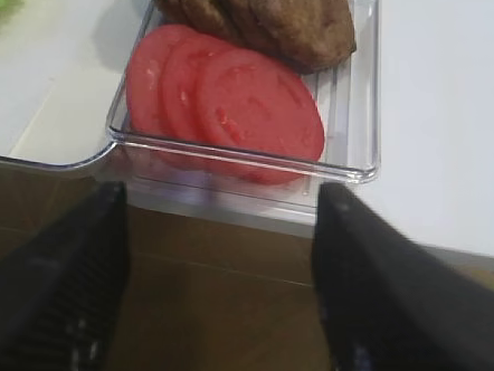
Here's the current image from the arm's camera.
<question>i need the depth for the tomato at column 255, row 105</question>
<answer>11.6 inches</answer>
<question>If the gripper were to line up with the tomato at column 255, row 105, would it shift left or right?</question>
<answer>right</answer>
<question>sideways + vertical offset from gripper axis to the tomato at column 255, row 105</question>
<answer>0.7 inches right; 1.5 inches down</answer>
